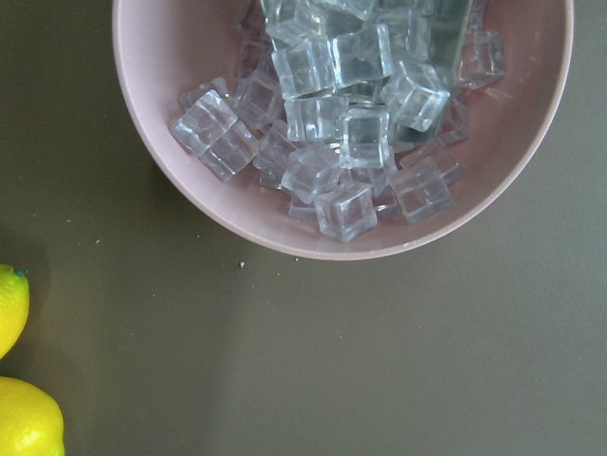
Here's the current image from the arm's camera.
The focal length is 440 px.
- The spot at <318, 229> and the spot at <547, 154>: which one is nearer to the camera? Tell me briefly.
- Looks like the spot at <318, 229>.
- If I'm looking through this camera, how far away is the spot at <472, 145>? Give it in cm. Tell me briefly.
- The depth is 24.1 centimeters.
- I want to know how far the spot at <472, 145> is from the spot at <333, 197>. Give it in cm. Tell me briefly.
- 8.6 centimeters or so.
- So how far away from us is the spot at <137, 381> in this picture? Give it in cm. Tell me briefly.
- The depth is 31.0 centimeters.
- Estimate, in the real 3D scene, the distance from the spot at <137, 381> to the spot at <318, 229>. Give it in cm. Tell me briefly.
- That's roughly 18.2 centimeters.
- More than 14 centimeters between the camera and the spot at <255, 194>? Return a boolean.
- True
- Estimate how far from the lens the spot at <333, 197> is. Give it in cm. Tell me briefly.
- 21.8 centimeters.
